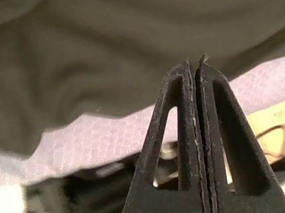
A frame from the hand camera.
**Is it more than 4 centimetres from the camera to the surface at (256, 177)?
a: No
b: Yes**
b

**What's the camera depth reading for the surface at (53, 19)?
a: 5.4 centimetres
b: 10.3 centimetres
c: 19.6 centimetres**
c

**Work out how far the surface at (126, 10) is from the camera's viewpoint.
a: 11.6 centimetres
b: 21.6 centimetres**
b

